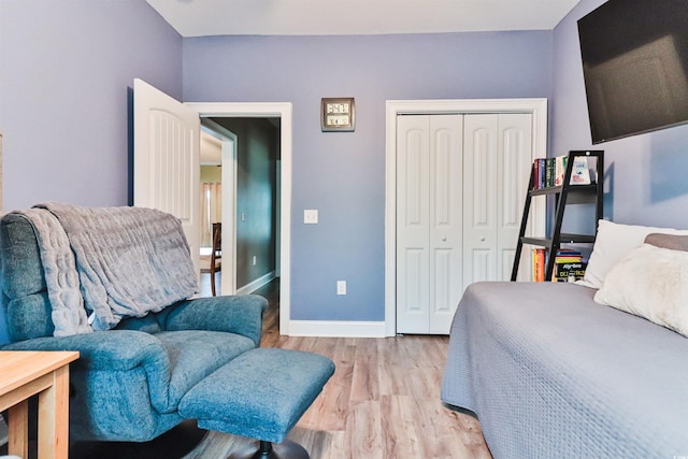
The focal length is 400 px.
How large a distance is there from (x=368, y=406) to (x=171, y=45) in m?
2.94

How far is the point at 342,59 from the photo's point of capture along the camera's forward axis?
10.5 feet

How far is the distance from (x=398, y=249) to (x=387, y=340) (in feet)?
2.40

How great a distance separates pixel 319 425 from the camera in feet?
6.01

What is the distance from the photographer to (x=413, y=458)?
5.17 feet

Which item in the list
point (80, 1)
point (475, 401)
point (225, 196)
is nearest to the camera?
point (475, 401)

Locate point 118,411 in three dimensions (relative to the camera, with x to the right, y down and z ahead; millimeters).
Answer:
(-709, 572, 1249)

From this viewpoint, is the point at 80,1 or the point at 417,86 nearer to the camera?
the point at 80,1

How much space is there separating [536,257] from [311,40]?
7.83ft

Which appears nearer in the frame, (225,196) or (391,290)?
(391,290)

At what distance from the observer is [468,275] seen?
328 cm

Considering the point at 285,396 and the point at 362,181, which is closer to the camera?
the point at 285,396

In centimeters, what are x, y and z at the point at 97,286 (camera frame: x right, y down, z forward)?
(-96, 22, 154)

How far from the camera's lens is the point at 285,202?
10.6ft

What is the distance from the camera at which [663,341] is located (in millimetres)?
1109

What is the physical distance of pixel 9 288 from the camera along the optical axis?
4.44 ft

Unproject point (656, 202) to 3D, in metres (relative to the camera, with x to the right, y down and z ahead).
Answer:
(1.58, -0.14, 2.00)

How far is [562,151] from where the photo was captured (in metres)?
2.96

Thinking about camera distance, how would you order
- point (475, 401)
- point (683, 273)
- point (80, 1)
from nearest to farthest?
point (683, 273) < point (475, 401) < point (80, 1)

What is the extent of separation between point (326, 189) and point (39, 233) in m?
2.08

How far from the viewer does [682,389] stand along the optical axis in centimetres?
80

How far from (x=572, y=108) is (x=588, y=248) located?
1.01 meters

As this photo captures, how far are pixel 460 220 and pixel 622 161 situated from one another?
121cm
